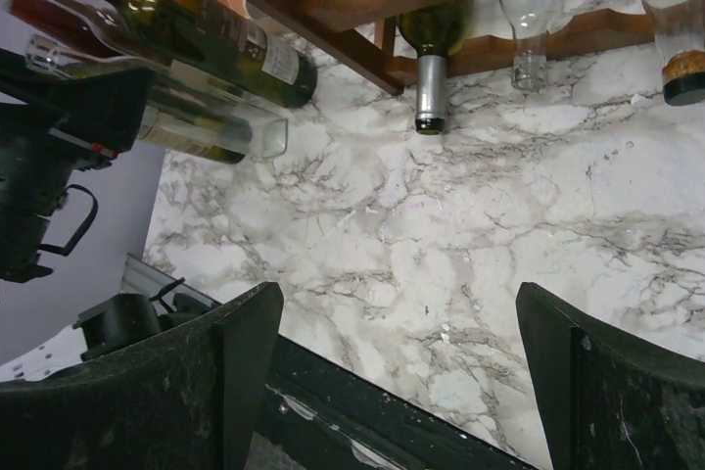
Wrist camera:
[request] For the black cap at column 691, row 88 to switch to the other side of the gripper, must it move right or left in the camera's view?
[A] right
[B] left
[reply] [B] left
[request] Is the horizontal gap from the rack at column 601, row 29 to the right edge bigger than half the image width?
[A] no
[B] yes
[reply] [A] no
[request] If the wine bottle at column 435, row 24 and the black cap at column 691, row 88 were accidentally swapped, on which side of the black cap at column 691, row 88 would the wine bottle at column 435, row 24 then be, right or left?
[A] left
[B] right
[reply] [B] right
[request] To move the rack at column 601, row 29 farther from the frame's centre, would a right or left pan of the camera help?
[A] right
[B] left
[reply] [B] left
